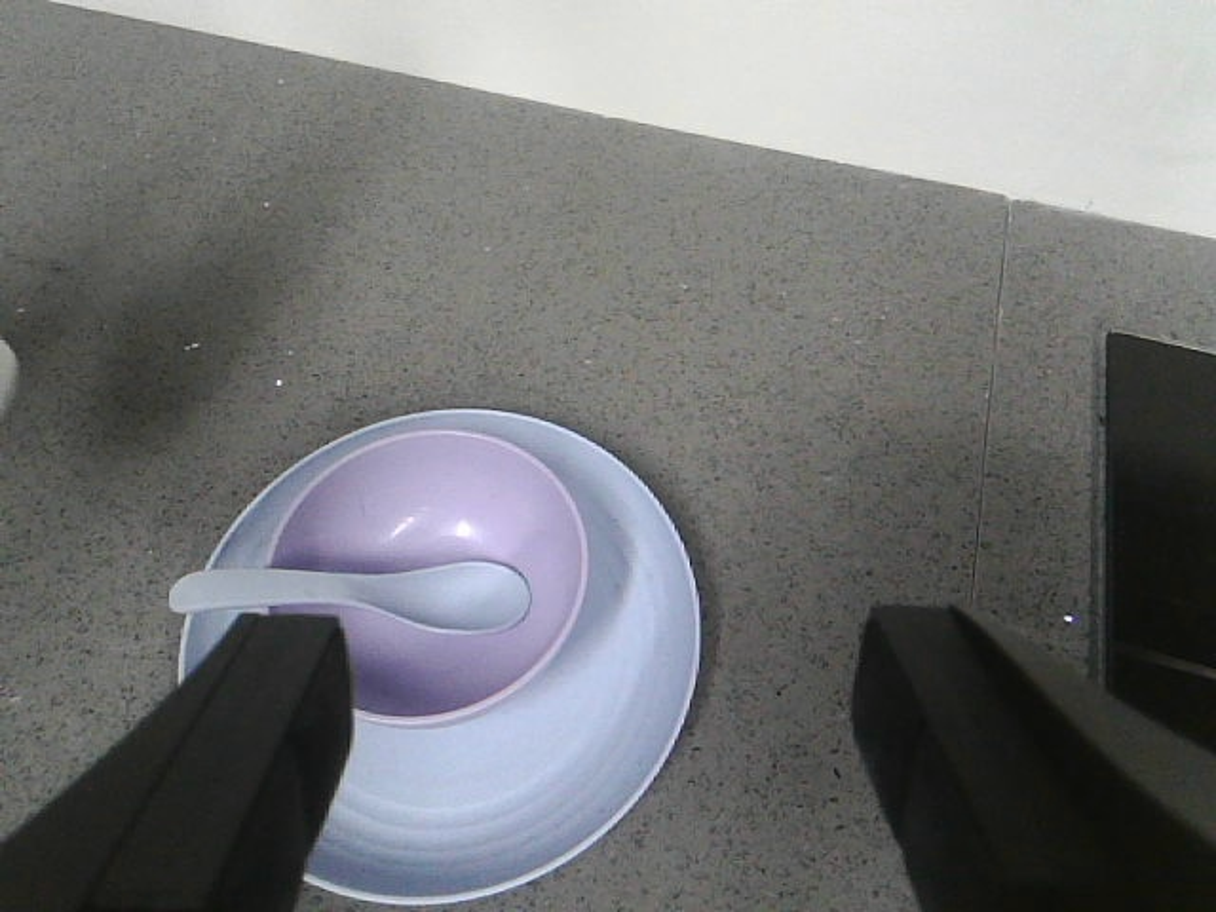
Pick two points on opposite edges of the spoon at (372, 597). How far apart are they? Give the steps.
True size: about 14.6 cm
Opposite edges: (170, 597), (529, 597)
Size in the image = 529 - 170 = 359 px
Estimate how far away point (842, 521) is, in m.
0.466
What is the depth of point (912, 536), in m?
0.462
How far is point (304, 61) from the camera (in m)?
0.683
